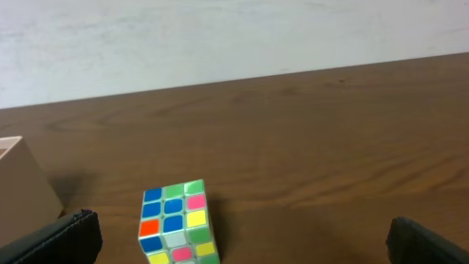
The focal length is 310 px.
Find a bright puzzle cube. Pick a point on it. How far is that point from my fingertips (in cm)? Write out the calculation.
Where the fingertips would meet: at (240, 238), depth ≈ 9.5 cm
Bright puzzle cube: at (175, 230), depth ≈ 24.0 cm
Ahead = object depth - fingertip depth = 24.0 - 9.5 = 14.5 cm
Right of the fingertips ≈ -5.1 cm
Down from the fingertips ≈ 4.7 cm
Straight-line distance = sqrt(ahead^2 + right^2 + down^2) = sqrt(14.5^2 + (-5.1)^2 + 4.7^2) = 16.1 cm
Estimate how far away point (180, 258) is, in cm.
25.5
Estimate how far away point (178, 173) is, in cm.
38.8
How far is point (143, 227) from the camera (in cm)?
24.5
